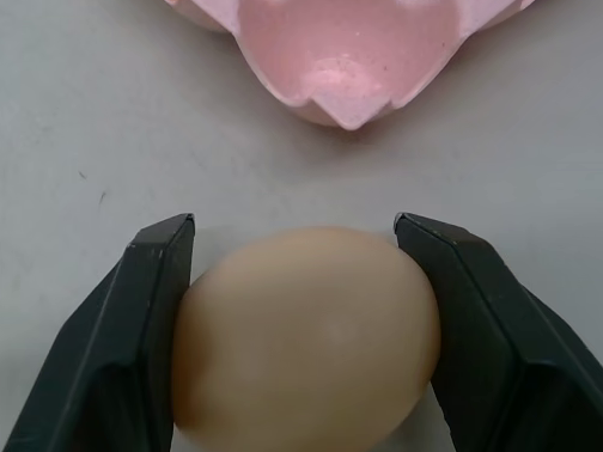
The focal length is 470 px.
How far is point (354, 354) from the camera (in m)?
0.071
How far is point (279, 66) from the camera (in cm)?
11.5
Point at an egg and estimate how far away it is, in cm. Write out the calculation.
Position in the image: (306, 335)
Edges: (174, 350), (438, 350)
Size in the image = 438 - 174 = 264 px
True size ~ 4.3 cm
Depth = focal length * true size / size in the image = 470 * 4.3 / 264 = 7.7 cm
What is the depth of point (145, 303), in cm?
6.7
